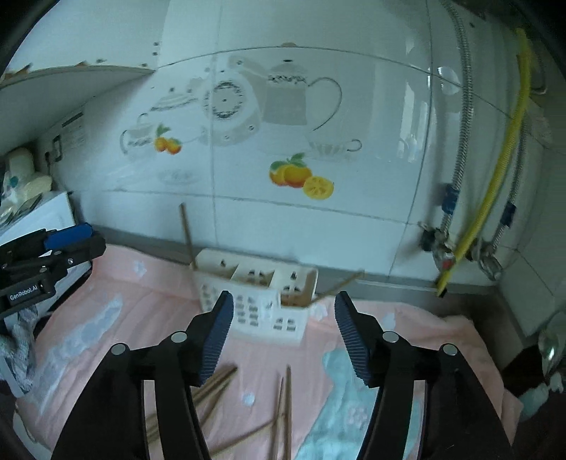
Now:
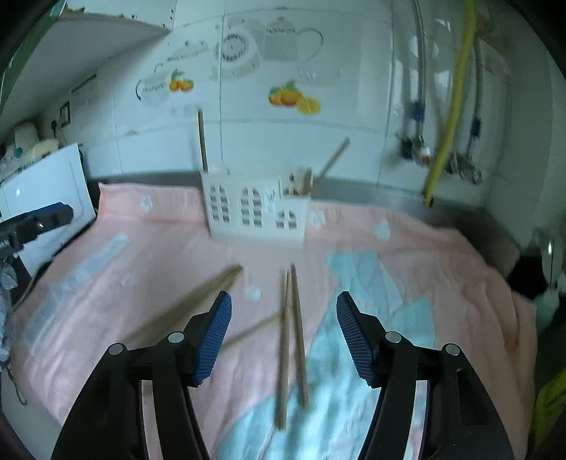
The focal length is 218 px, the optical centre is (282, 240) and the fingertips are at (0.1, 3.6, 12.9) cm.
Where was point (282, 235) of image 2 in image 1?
[280, 336]
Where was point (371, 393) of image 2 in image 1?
out of view
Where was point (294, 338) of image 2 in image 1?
[283, 445]
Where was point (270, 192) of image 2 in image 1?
[267, 303]
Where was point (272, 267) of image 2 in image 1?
[267, 369]
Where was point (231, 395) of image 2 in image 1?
out of view
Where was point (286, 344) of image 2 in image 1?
[275, 453]
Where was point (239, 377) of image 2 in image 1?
out of view
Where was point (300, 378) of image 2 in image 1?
out of view
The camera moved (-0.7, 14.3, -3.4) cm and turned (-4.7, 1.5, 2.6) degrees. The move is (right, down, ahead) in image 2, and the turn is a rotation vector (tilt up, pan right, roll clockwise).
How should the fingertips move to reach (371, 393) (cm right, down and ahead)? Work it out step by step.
Match in image 1: out of view, so can't triangulate
Depth ~ 18.8 cm
Right of the camera ~ 10.2 cm
Down from the camera ~ 17.5 cm
From the fingertips = (right, down, depth) - fingertips = (10.2, 17.5, 18.8) - (0.1, 3.6, 12.9) = (10.1, 13.9, 5.9) cm
Between the fingers? no
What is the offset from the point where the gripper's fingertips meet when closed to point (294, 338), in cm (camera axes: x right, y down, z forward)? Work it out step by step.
Match in image 1: (283, 445)
Lens distortion: too large to triangulate
Depth ~ 25.7 cm
Right of the camera ~ 1.6 cm
Down from the camera ~ 12.4 cm
From the fingertips = (right, down, depth) - fingertips = (1.6, 12.4, 25.7) - (0.1, 3.6, 12.9) = (1.5, 8.8, 12.8) cm
Between the fingers? no
